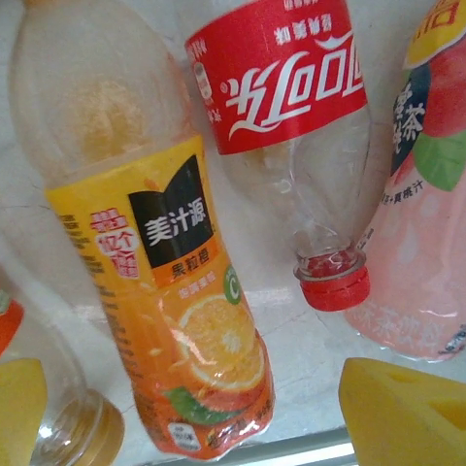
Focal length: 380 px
Which border of the image, left or right, is nearer to the orange juice bottle at x=101, y=111?

Left.

If you tore the picture into two strips with a vertical tear separating the orange juice bottle at x=101, y=111 from the label at x=276, y=63, which strip would the label at x=276, y=63 be on, the left or right strip?

Right.

If this photo were mirrored left-to-right, would the label at x=276, y=63 then appear to the left of the pink bottle at x=426, y=243?

No.

If arms enter from the left and right edges of the photo and the nearer arm always does the grasp, should the right arm take the pink bottle at x=426, y=243?

Yes.

Scanning upward from the bottom edge of the image, which of the pink bottle at x=426, y=243 or the orange juice bottle at x=101, y=111 do you hit last?

The orange juice bottle.

